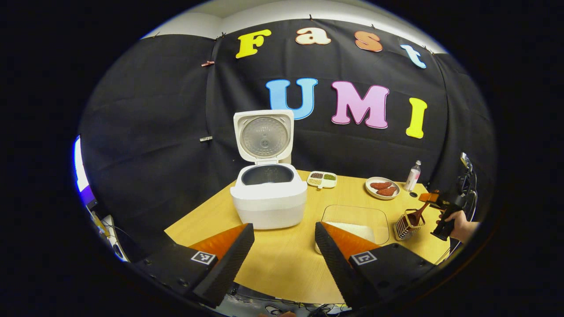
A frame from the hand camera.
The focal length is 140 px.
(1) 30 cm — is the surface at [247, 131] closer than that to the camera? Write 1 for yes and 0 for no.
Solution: 0
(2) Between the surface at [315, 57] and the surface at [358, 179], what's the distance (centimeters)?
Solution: 88.5 cm.
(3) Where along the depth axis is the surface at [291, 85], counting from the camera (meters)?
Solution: 0.739 m.
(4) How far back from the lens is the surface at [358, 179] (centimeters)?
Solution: 72.5 cm.
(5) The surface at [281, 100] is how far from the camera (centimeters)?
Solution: 79.6 cm.
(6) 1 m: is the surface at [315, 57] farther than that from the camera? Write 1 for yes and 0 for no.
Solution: 0
